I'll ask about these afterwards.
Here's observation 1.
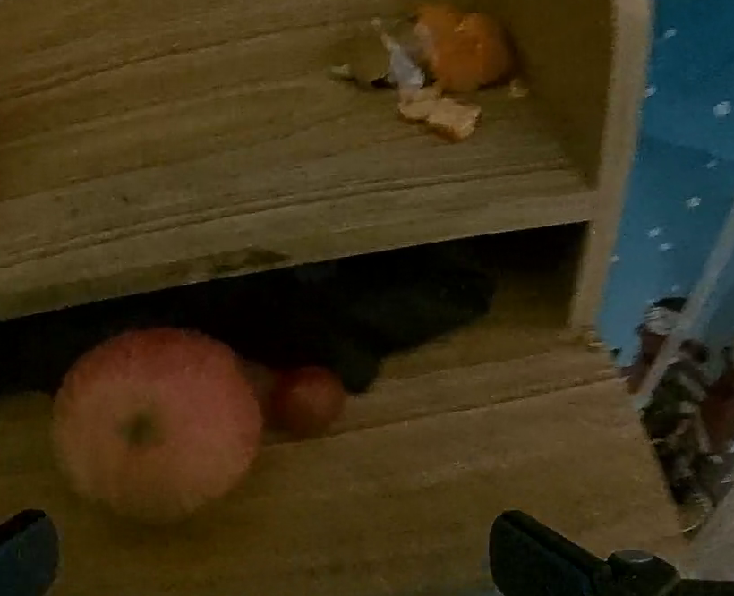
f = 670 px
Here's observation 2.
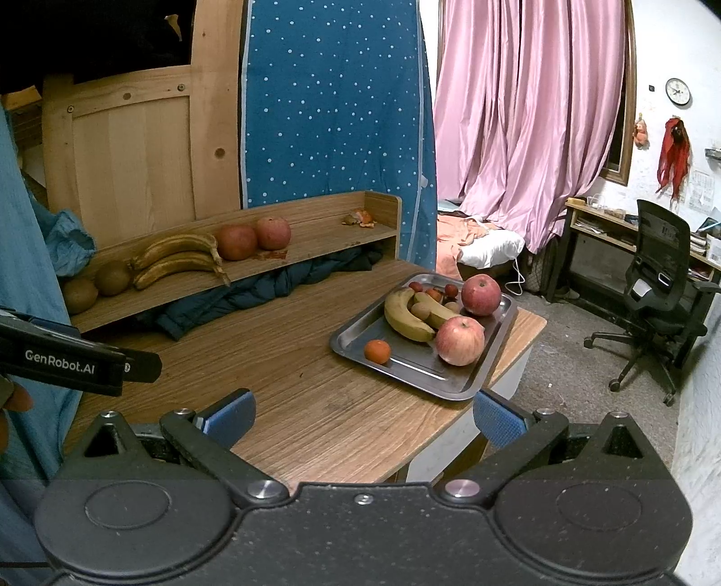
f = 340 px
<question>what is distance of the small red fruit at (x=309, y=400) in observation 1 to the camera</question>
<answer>8.9 inches</answer>
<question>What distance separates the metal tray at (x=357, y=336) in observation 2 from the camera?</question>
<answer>18.6 inches</answer>
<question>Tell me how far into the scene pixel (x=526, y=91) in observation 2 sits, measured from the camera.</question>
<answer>75.7 inches</answer>
